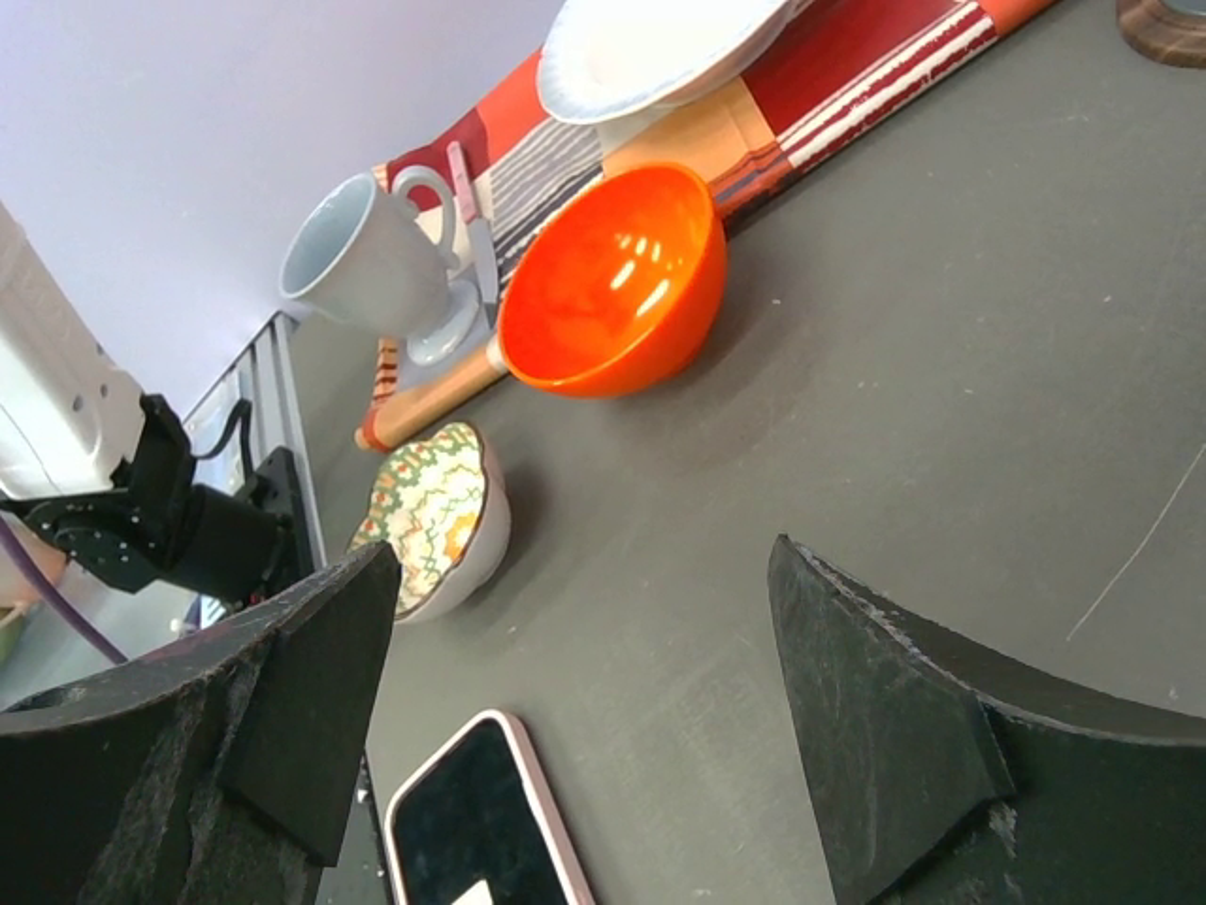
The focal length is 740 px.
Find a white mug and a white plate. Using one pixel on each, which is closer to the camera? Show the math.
White mug: pixel (362, 263), depth ≈ 40.0 cm
White plate: pixel (617, 57), depth ≈ 45.7 cm
Comparison: 40.0 < 45.7
Closer to the camera: white mug
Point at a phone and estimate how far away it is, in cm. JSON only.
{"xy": [475, 830], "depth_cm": 28.0}
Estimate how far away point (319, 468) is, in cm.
51.6
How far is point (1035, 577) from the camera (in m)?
0.211
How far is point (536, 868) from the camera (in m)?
0.257
